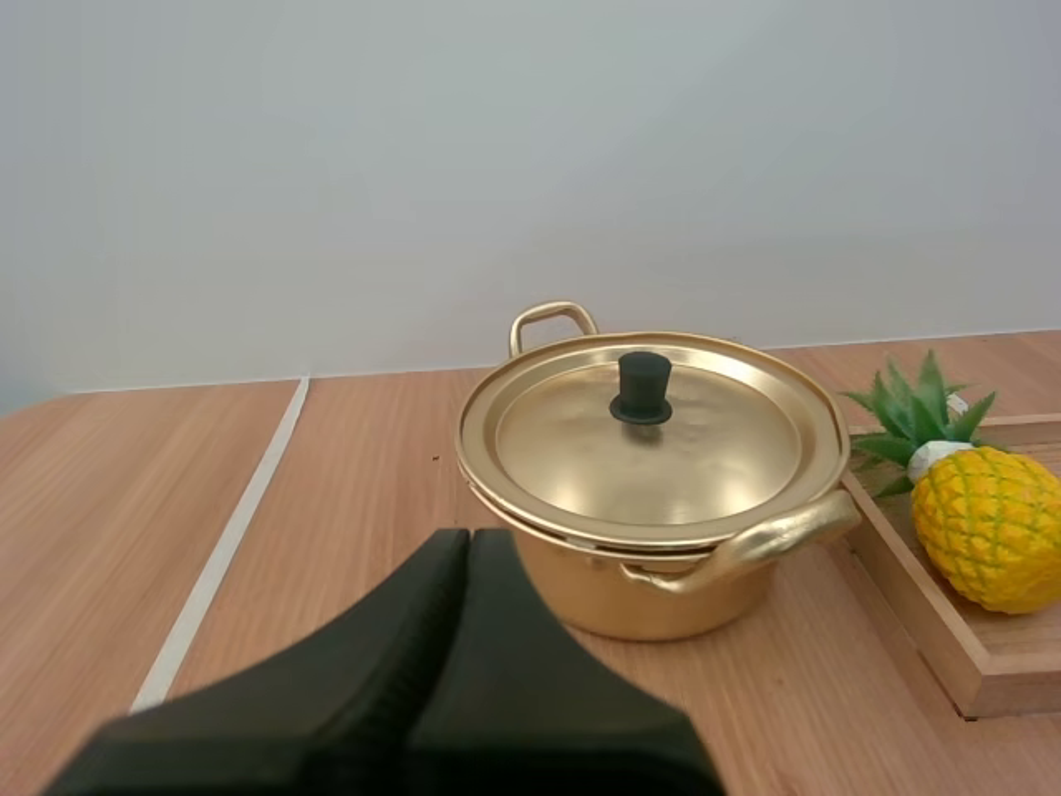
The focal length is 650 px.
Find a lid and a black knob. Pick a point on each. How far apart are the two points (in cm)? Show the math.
Lid: pixel (647, 440), depth ≈ 26.8 cm
Black knob: pixel (639, 405), depth ≈ 27.5 cm
Offset across the image ≈ 1.5 cm
Depth offset = 27.5 - 26.8 = 0.7 cm
Distance = √(offset across the image² + depth offset²) = √(1.5² + 0.7²) = 1.7 cm
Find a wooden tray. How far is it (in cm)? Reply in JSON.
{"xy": [997, 662], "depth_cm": 22.9}
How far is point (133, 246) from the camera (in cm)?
43.5
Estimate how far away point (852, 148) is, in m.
0.431
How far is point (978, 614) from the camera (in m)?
0.266
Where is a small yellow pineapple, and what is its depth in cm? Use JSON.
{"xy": [985, 501], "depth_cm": 24.9}
